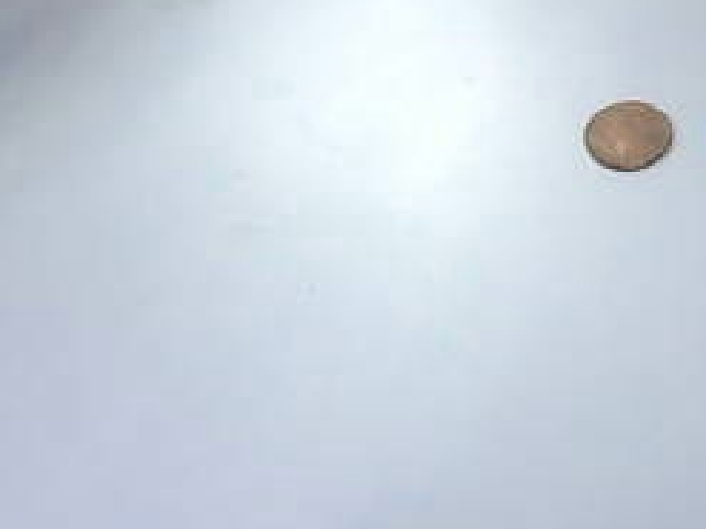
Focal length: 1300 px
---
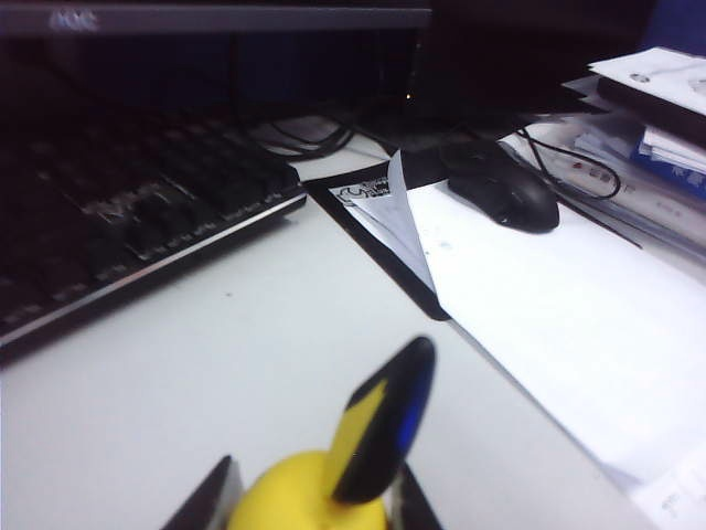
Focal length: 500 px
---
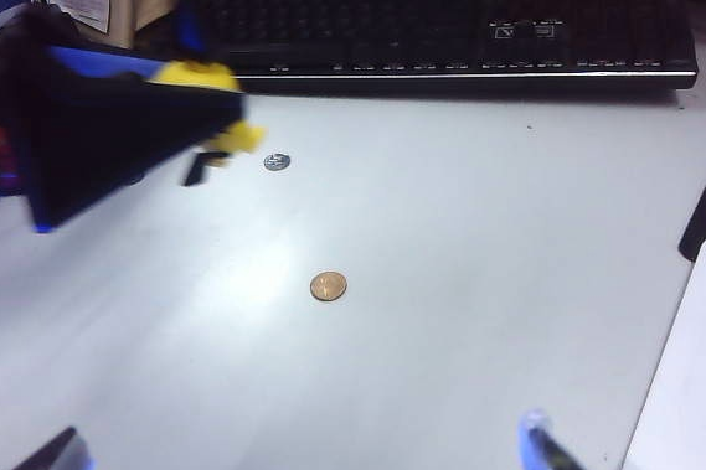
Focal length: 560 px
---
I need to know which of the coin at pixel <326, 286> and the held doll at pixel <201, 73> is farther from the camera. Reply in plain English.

Seen from the camera, of the coin at pixel <326, 286> and the held doll at pixel <201, 73> the further one is the coin.

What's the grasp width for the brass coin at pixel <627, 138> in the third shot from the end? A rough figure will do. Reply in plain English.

The span of the brass coin at pixel <627, 138> in the third shot from the end from edge to edge is 2 centimeters.

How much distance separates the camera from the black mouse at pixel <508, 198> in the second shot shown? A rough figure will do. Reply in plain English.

The range from the camera to the black mouse at pixel <508, 198> in the second shot shown is 44 centimeters.

